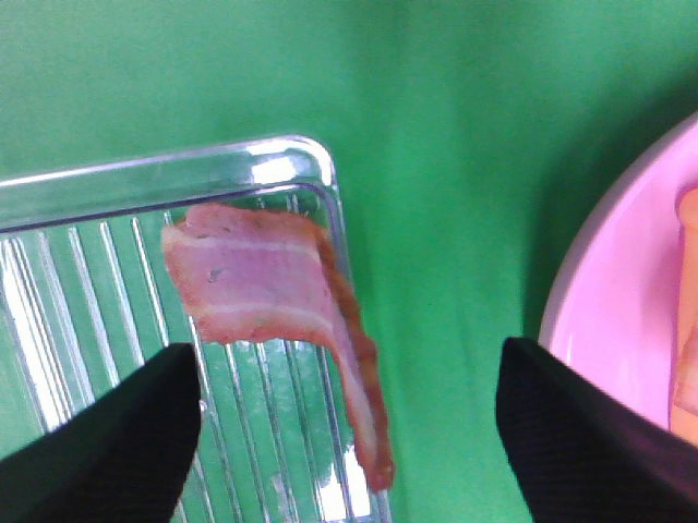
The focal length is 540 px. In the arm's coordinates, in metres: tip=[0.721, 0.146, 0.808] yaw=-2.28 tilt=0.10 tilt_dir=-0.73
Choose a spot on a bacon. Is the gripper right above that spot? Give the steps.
Bacon: at (262, 290)
Spot straight below the gripper: (343, 292)
Gap right in the image ≈ -0.027 m
Gap up in the image ≈ -0.005 m
Image right, in the arm's axes = (cos(yaw), sin(yaw)) = (cos(-2.28), sin(-2.28)) = (-0.651, -0.759)
Image up, in the arm's axes = (-sin(yaw), cos(yaw)) = (0.759, -0.651)
Move = gap right × image right + gap up × image up = -0.027 × (-0.651, -0.759) + (-0.005) × (0.759, -0.651) = (0.014, 0.024) m
Goal = tip + move = (0.721, 0.146) + (0.014, 0.024) = (0.735, 0.170) m
Length of the move = √(0.014² + 0.024²) = 0.028 m
Lined up (within 0.02 m)? 0.028 ≥ 0.02, so no
